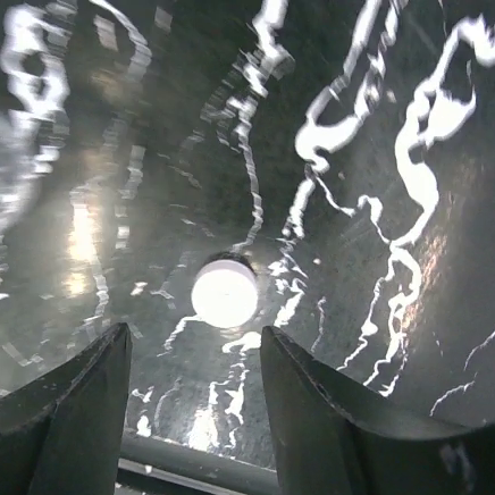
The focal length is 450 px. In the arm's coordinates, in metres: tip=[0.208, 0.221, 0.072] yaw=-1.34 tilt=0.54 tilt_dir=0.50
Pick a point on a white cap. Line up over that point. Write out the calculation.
White cap: at (224, 295)
Spot straight below the gripper: (214, 274)
Gap right in the picture ≈ 0.005 m
Gap up in the picture ≈ -0.010 m
Picture right, in the arm's axes = (cos(yaw), sin(yaw)) = (cos(-1.34), sin(-1.34)) = (0.229, -0.973)
Picture up, in the arm's axes = (-sin(yaw), cos(yaw)) = (0.973, 0.229)
Move = gap right * picture right + gap up * picture up = 0.005 * (0.229, -0.973) + (-0.010) * (0.973, 0.229) = (-0.009, -0.007) m
Target = tip + move = (0.208, 0.221) + (-0.009, -0.007) = (0.199, 0.214) m
Distance to move = sqrt((-0.009)^2 + (-0.007)^2) = 0.011 m
Lined up before moving (within 0.02 m)? 0.011 < 0.02, so yes
